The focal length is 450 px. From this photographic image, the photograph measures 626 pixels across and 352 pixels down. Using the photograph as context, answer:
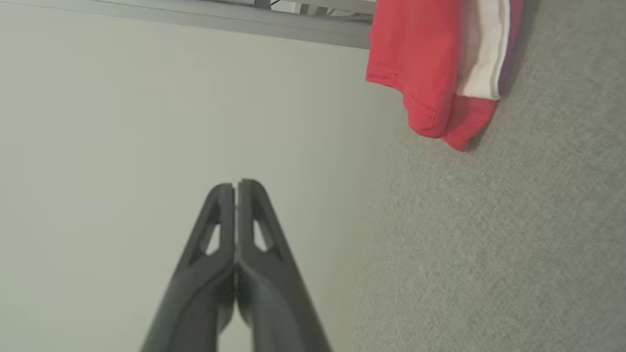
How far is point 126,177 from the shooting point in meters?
0.747

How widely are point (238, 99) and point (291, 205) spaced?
224mm

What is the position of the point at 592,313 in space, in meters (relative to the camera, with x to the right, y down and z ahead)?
(0.102, 0.050, 0.185)

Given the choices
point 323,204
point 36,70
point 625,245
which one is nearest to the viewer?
point 625,245

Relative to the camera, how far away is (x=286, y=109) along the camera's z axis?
2.369 feet

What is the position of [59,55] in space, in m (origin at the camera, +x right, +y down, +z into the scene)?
(-0.390, -0.186, 0.624)

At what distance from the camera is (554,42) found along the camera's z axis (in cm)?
21.3

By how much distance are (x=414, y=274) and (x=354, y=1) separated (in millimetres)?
467

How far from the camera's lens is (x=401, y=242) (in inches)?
13.52

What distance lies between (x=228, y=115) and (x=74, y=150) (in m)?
0.274

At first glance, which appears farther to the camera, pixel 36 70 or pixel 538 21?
pixel 36 70

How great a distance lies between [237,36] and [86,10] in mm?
228

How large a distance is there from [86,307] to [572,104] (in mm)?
945

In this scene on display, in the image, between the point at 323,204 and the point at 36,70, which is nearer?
the point at 36,70

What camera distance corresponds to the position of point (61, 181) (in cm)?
72.9

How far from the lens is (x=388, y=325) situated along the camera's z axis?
1.156 feet

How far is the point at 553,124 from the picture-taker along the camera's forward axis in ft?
0.689

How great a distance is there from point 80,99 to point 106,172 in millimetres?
138

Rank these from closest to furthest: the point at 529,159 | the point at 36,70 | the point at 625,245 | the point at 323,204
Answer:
the point at 625,245 → the point at 529,159 → the point at 36,70 → the point at 323,204

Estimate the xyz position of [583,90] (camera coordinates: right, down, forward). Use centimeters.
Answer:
(10.7, -3.5, 19.7)

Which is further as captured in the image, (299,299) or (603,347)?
(603,347)

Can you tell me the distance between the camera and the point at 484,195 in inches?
9.88

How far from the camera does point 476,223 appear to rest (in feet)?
0.835
